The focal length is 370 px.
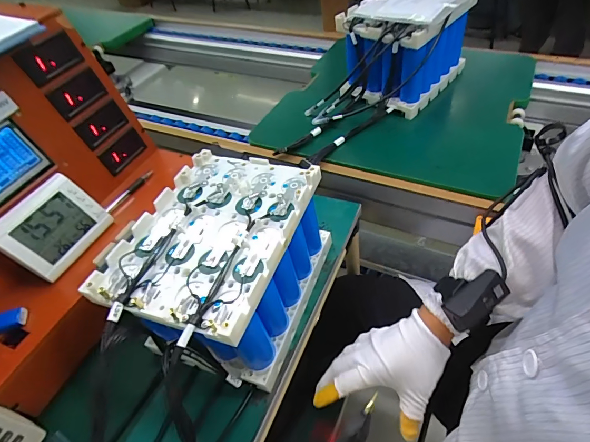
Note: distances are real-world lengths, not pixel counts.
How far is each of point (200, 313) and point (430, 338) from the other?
244 mm

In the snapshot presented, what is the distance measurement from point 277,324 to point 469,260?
249 mm

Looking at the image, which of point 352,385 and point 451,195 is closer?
point 352,385

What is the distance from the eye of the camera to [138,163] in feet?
2.061

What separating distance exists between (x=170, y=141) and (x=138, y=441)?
57.2 centimetres

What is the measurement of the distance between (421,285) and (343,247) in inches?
6.17

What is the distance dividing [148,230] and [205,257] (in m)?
0.087

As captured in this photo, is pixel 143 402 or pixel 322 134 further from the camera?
pixel 322 134

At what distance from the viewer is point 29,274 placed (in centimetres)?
50.1

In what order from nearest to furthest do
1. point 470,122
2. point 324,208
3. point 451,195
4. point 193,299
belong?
1. point 193,299
2. point 451,195
3. point 324,208
4. point 470,122

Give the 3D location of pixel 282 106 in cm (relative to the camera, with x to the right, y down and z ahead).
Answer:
(-2.7, -26.2, 84.5)

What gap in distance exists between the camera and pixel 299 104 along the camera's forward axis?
860 mm

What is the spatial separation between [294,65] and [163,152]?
0.588 metres

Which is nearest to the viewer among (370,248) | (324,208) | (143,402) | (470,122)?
(143,402)

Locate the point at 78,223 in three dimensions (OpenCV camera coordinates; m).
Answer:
(-0.287, 0.004, 0.523)

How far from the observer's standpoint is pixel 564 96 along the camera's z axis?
78.5cm

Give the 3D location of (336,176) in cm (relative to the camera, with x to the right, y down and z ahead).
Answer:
(7.6, -8.0, 65.0)

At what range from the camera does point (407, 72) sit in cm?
65.4

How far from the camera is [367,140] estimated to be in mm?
706

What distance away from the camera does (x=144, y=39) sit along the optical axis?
4.094 feet

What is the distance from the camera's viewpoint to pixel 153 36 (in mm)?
1242

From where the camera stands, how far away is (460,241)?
25.14 inches

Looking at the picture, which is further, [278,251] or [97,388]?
[97,388]
